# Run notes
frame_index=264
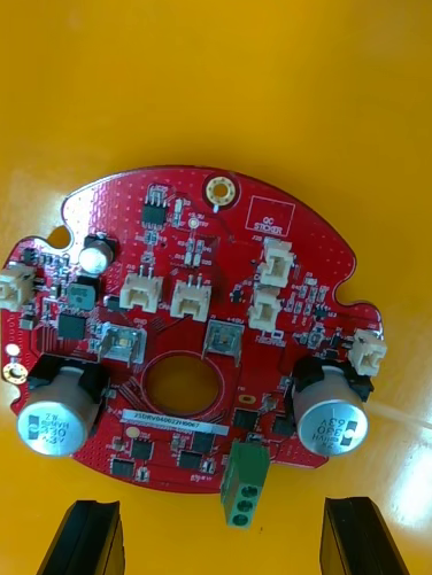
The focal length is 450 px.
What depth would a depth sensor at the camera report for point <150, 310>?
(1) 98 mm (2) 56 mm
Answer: 1
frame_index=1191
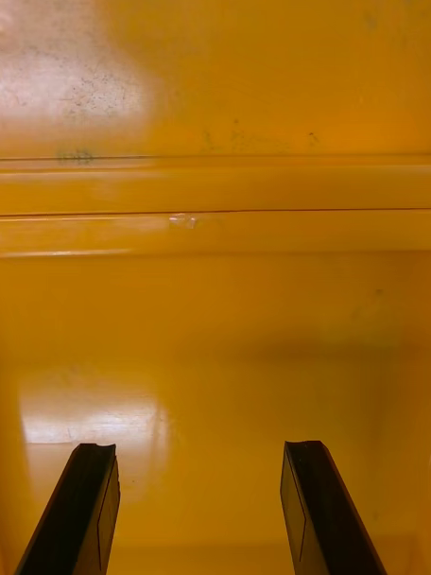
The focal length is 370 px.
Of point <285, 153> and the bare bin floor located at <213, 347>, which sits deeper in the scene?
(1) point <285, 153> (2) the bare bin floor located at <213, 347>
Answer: 2
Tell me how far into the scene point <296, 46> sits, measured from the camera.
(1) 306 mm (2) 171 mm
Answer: 2
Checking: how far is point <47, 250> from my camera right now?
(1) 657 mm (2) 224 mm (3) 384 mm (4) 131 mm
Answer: 4
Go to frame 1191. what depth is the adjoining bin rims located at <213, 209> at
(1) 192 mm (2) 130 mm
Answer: 2
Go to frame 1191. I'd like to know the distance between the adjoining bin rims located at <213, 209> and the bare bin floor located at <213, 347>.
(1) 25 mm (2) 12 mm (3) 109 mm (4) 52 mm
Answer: 3
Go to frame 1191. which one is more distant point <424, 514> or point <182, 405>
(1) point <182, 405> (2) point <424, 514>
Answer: 2
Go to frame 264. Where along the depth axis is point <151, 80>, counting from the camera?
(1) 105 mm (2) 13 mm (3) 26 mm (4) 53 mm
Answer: 1
